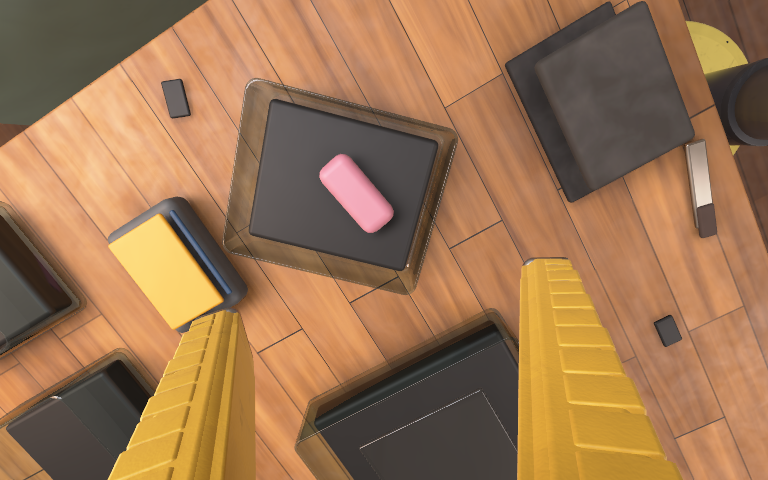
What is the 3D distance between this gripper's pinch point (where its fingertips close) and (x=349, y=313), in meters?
0.445

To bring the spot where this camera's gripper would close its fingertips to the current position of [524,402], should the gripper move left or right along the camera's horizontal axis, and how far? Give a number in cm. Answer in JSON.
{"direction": "right", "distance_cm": 3.0}

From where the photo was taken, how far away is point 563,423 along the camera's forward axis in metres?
0.069

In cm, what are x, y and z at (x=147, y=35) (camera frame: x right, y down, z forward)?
(-69.8, -60.3, 109.4)

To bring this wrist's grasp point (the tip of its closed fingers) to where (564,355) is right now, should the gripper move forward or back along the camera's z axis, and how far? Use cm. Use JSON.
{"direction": "back", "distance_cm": 7.8}

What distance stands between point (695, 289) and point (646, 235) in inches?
4.94

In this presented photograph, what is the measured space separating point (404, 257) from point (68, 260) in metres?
0.527

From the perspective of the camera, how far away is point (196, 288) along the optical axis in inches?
20.52

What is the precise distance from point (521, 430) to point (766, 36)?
173.6 centimetres

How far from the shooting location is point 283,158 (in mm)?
496

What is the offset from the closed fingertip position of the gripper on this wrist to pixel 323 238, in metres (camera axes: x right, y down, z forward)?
(-0.085, -0.034, 0.356)

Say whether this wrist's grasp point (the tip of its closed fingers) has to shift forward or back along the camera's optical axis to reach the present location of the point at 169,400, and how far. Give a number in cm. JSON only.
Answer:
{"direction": "back", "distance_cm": 6.7}

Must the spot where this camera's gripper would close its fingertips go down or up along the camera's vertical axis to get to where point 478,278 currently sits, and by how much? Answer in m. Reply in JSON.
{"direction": "down", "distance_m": 0.028}

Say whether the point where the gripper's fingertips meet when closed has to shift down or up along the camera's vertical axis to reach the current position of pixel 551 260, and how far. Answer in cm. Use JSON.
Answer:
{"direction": "up", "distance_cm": 2.4}

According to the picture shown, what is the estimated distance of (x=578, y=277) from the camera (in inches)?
5.03

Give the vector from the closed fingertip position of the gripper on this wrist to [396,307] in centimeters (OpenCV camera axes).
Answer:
(2.0, 7.6, 42.9)

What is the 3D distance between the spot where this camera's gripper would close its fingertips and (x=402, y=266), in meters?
0.366

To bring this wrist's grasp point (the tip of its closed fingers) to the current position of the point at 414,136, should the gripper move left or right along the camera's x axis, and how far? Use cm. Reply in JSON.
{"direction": "right", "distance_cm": 4.1}

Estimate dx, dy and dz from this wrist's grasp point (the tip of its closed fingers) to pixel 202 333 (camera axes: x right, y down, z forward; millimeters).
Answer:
(-67, 3, -28)

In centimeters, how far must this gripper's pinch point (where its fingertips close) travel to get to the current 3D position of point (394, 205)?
35.3
